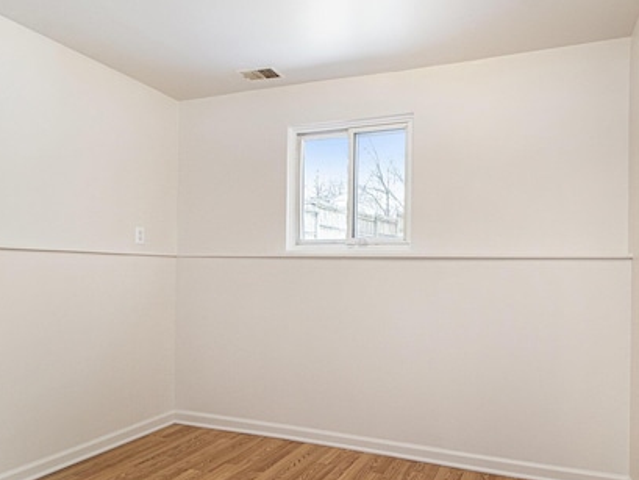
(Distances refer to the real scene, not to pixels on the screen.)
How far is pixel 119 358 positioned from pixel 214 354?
0.62 meters

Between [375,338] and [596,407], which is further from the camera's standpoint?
[375,338]

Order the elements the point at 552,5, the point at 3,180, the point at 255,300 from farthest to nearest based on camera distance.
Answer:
the point at 255,300 → the point at 3,180 → the point at 552,5

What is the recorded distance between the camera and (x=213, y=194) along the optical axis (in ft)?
11.3

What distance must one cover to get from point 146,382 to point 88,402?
0.44 meters

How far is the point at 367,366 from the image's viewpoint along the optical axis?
9.18 ft

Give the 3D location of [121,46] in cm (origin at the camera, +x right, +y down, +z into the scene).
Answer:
(-114, -112, 279)

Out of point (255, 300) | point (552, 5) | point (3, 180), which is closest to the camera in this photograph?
point (552, 5)

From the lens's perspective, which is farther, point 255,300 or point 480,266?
point 255,300

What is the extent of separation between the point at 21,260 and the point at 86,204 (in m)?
0.52

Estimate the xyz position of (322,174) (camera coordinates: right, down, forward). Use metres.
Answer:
(0.04, -0.47, 3.24)

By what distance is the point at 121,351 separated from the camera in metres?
3.06

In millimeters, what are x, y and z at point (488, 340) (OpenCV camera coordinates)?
(996, 590, 2468)

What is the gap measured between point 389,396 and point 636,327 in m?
1.44

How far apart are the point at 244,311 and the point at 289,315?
37cm

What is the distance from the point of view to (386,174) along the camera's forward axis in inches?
117

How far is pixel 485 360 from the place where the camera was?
97.1 inches

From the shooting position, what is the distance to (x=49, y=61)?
2.73 meters

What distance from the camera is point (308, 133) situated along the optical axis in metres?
3.26

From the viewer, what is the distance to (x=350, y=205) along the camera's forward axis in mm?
3097

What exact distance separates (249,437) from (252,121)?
225 cm

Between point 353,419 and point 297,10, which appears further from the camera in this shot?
point 353,419

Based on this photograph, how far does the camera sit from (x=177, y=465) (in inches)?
103
